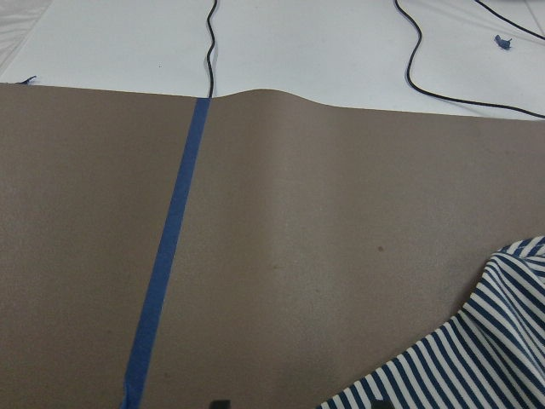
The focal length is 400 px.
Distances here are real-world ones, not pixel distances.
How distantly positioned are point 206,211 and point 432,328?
0.460 ft

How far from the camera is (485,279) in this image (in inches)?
8.02

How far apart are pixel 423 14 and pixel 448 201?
434mm

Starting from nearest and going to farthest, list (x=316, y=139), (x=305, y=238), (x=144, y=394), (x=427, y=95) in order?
(x=144, y=394), (x=305, y=238), (x=316, y=139), (x=427, y=95)

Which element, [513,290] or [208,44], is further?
[208,44]

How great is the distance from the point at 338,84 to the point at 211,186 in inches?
11.26

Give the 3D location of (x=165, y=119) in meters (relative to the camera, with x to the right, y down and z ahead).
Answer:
(-0.077, -0.062, 0.283)

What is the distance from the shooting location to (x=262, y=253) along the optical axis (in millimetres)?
224

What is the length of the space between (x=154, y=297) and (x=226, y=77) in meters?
0.335

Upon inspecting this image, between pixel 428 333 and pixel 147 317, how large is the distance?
0.472 ft

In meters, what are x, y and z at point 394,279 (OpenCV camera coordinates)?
(0.067, 0.040, 0.218)

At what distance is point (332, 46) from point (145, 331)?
443 millimetres

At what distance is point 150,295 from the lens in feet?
0.685

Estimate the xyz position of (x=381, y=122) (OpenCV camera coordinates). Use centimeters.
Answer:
(7.8, -6.1, 28.8)

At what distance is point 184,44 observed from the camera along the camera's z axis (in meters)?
0.508

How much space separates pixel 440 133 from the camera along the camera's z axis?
283 millimetres

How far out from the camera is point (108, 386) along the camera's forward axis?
18.4cm

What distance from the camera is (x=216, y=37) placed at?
0.519 metres

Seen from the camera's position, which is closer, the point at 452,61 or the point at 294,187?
the point at 294,187

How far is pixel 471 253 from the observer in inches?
9.03

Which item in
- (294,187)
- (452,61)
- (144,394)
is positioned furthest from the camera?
(452,61)

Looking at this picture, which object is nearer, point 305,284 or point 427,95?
point 305,284

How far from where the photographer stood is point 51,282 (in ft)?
0.695
